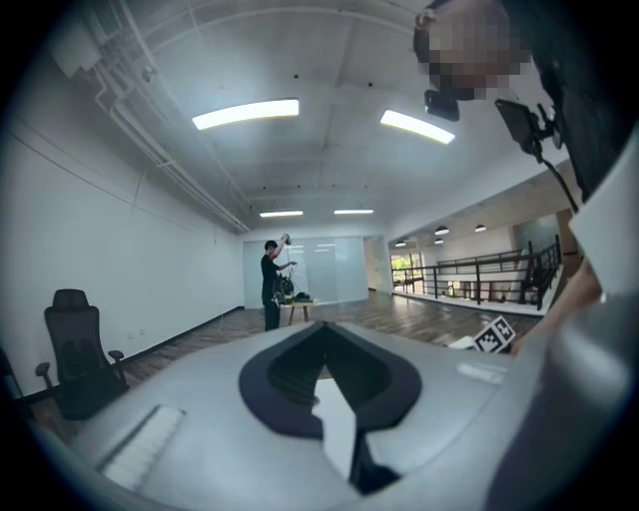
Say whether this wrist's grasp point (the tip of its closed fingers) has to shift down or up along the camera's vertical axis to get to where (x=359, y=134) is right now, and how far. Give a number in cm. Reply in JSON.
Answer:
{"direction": "up", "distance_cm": 212.3}

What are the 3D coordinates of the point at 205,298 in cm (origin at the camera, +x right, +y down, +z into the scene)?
(-243.0, 104.5, 266.9)

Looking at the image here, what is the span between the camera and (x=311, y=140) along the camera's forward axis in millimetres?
2377

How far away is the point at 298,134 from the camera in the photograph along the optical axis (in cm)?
221.7

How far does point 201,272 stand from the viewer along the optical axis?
264.5 cm

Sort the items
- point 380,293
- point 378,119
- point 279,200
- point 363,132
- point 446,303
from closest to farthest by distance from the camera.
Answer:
point 378,119 < point 363,132 < point 446,303 < point 279,200 < point 380,293

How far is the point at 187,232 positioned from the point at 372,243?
18.294 ft

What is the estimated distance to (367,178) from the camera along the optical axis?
363.3 cm

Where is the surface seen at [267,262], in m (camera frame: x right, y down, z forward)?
(-0.746, 0.186, 2.061)

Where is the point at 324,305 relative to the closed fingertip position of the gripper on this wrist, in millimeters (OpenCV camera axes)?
(146, 1622, 4221)

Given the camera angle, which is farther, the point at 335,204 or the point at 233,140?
the point at 335,204

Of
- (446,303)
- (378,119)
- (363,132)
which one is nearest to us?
(378,119)

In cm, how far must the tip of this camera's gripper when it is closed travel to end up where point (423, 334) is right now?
257.7

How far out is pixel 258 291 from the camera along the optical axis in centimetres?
427.3

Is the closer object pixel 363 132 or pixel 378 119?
pixel 378 119

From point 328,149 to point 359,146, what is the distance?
609mm

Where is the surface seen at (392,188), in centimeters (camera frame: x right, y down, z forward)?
(220.6, -186.9, 411.6)

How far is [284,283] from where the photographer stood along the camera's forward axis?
2.04 meters

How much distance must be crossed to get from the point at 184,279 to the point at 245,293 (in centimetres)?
224.2

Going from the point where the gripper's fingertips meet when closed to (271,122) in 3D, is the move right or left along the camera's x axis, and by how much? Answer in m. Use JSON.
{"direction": "left", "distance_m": 0.775}

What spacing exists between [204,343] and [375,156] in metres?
4.70

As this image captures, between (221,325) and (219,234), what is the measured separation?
218.8 centimetres

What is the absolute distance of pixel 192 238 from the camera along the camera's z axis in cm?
243.3

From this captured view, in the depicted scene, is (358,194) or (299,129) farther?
(358,194)

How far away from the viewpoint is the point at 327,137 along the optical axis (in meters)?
2.33

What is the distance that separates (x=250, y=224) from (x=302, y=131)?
10.769 feet

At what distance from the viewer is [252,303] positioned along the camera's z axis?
4203 mm
